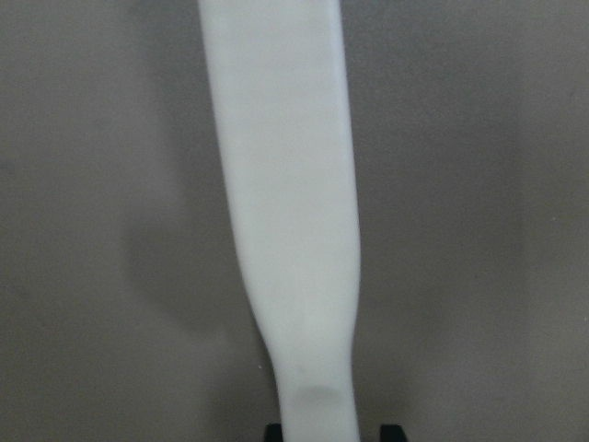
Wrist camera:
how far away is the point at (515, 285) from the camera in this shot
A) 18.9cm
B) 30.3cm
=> A
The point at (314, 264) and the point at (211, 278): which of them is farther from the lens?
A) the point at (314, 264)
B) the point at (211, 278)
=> B
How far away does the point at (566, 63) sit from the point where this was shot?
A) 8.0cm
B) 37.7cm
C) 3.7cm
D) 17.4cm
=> D
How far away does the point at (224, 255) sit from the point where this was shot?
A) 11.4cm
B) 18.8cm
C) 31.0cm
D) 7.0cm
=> B
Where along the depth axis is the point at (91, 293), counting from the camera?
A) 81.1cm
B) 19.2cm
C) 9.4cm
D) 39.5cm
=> B
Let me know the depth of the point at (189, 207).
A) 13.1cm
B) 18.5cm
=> B
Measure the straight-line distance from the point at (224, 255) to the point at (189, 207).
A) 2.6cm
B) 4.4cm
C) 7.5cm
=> A
